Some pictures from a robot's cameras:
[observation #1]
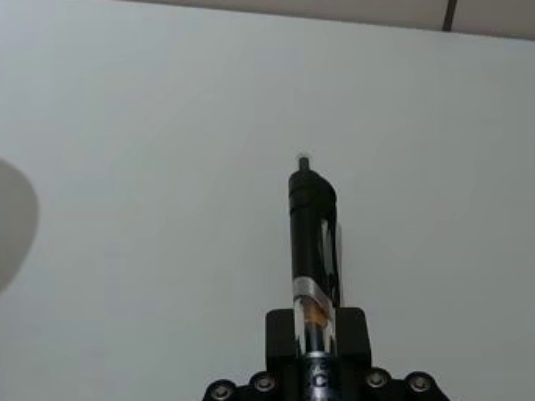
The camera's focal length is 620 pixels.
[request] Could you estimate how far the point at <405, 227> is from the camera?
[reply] 0.25 meters.
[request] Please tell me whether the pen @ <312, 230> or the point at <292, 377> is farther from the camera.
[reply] The pen @ <312, 230>.
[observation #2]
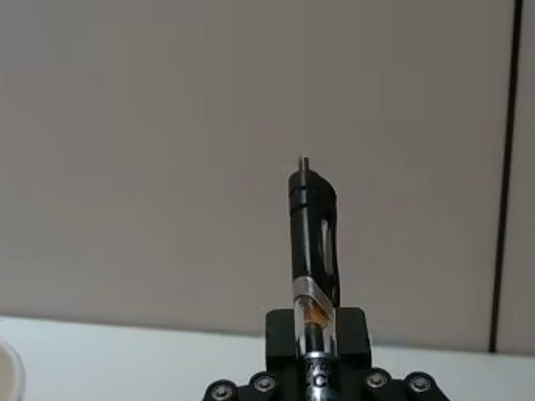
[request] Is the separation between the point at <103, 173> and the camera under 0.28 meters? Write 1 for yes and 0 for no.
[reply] 0
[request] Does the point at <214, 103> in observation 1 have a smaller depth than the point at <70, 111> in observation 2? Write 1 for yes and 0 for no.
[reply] 1
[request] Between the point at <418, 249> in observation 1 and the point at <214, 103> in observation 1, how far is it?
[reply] 0.12 meters.
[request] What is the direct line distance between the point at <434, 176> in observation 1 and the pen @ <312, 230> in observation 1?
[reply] 0.12 meters.
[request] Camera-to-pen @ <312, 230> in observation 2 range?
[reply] 0.17 meters.
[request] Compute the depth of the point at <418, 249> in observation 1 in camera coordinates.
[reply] 0.24 meters.
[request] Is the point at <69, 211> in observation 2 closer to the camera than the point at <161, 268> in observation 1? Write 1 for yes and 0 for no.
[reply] 0
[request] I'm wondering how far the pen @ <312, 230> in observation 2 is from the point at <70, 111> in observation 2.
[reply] 0.24 meters.
